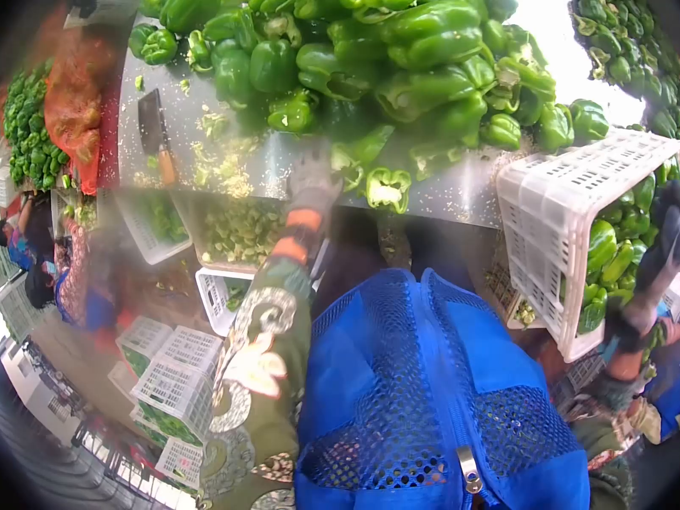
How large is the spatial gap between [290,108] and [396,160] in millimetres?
247

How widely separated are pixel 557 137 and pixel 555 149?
39 millimetres

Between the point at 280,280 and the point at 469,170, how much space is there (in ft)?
1.393

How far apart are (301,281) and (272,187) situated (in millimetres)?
265

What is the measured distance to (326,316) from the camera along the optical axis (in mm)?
398

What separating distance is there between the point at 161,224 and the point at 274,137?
79.2 centimetres

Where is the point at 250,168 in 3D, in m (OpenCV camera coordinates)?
(-0.189, -0.179, 0.503)

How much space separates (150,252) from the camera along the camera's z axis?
38.30 inches

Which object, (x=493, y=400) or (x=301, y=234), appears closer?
(x=493, y=400)

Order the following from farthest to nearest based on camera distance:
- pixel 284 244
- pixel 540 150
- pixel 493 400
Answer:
pixel 540 150, pixel 284 244, pixel 493 400

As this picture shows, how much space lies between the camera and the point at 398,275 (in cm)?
33.1

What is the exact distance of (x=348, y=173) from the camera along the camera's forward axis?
0.472 m

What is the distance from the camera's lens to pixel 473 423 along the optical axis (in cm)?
12.9

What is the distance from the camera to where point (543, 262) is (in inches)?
14.94

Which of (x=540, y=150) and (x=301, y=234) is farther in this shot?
(x=540, y=150)

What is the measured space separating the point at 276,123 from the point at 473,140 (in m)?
0.364

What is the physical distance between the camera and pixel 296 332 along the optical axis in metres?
0.305

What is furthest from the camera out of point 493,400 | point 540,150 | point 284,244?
point 540,150

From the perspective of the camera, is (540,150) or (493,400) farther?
(540,150)

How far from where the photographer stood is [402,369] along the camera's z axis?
182mm

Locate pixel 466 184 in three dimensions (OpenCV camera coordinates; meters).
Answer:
(0.263, -0.144, 0.485)

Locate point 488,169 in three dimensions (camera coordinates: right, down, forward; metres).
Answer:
(0.316, -0.178, 0.469)

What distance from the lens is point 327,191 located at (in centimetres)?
41.5
